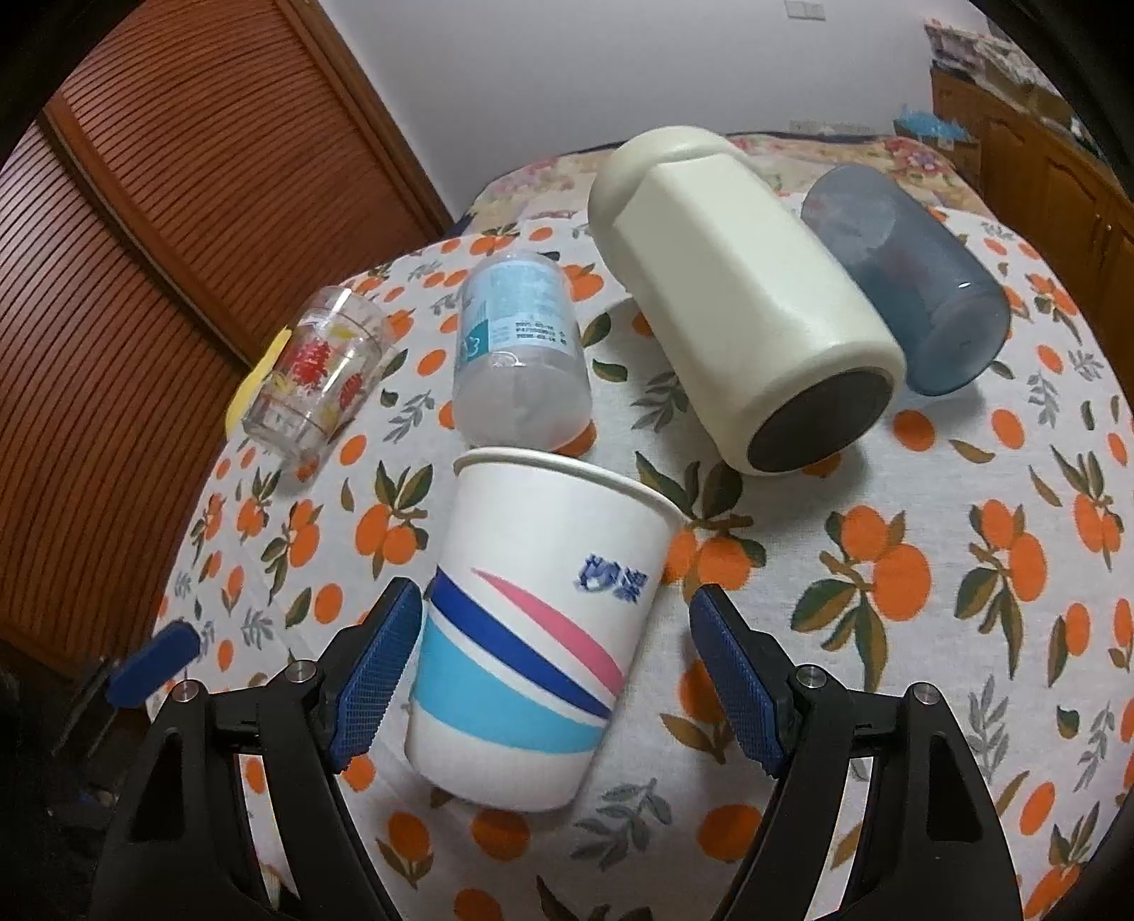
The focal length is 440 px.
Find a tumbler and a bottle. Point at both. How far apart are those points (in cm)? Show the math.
Tumbler: pixel (907, 275), depth ~ 10.9 cm
Bottle: pixel (517, 354), depth ~ 14.7 cm
Gap across the image ~ 14.6 cm
Depth gap = 14.7 - 10.9 = 3.8 cm
Straight-line distance = sqrt(gap across the image**2 + depth gap**2) = sqrt(14.6**2 + 3.8**2) = 15.1 cm
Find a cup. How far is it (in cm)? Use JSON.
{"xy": [539, 623], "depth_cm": 9.1}
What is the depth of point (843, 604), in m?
0.115
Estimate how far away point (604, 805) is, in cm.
10.8
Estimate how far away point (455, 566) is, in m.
0.102
